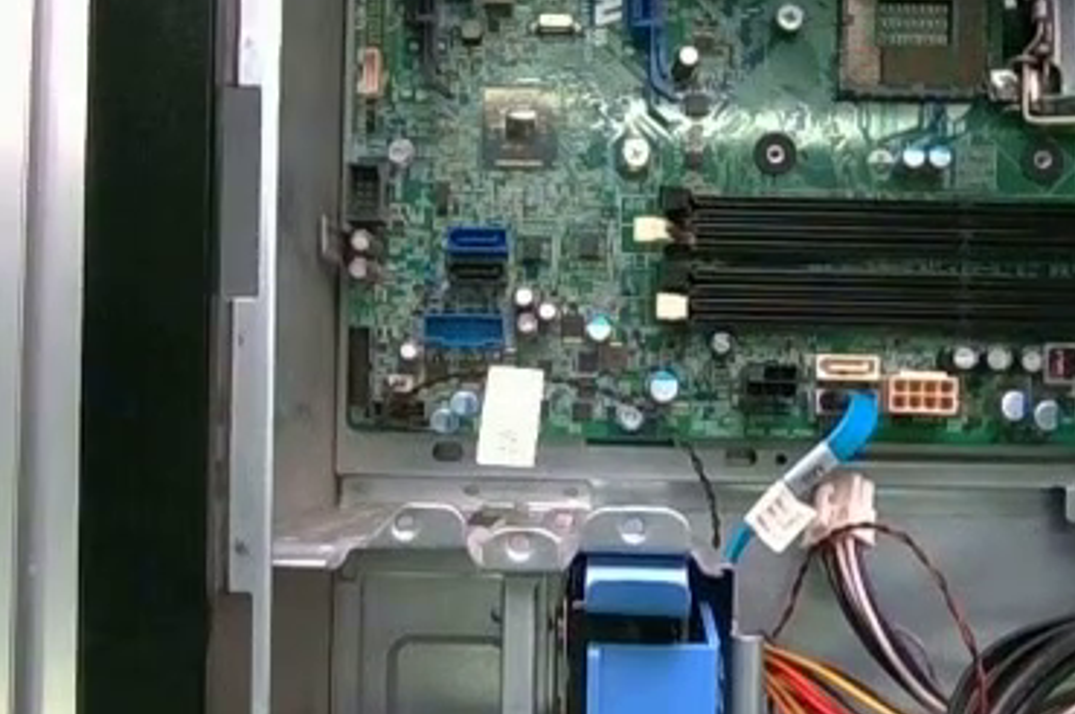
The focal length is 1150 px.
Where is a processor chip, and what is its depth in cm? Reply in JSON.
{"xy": [913, 10], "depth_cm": 31.7}
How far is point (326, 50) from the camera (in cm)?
30.1
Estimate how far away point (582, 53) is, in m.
0.319
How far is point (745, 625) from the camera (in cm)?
32.5
